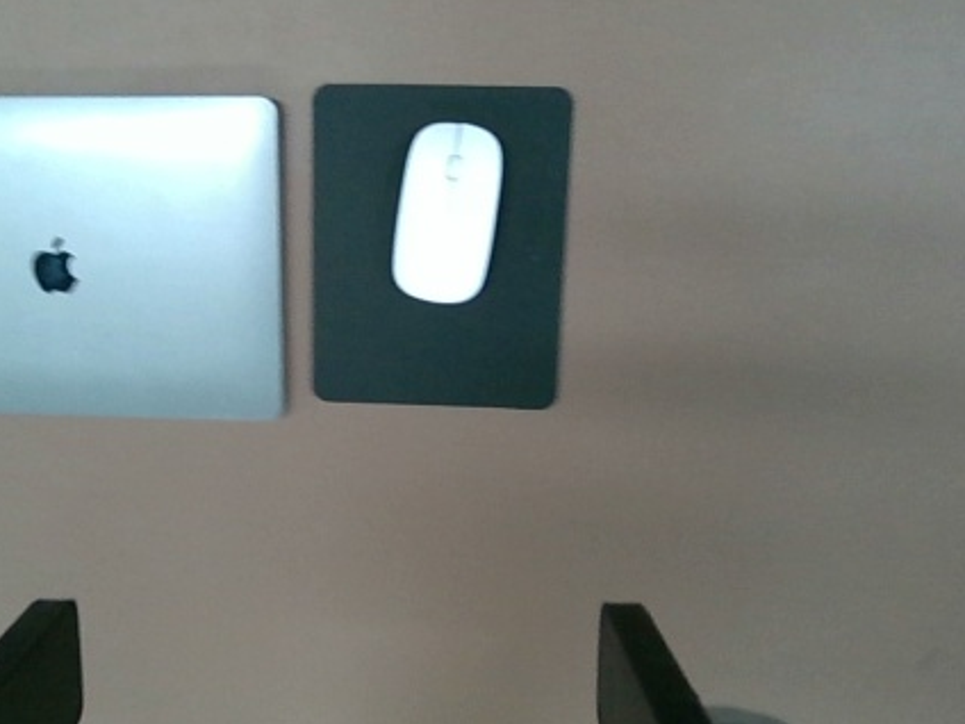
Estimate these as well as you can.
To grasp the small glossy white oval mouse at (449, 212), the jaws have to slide right.
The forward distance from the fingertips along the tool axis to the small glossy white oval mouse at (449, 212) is 0.394 m.
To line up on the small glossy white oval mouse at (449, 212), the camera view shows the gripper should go up.
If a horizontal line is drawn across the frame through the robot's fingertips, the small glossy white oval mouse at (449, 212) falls above it.
